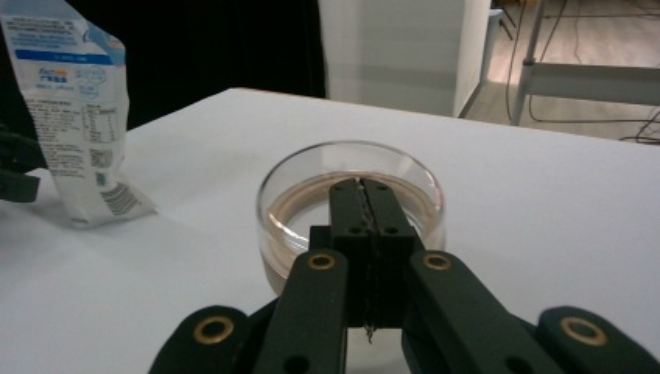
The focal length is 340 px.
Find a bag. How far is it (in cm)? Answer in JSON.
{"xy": [70, 117], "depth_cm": 26.9}
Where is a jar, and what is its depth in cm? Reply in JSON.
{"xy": [273, 204], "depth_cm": 14.8}
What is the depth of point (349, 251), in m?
0.08
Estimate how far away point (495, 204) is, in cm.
29.2
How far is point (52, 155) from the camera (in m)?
0.28
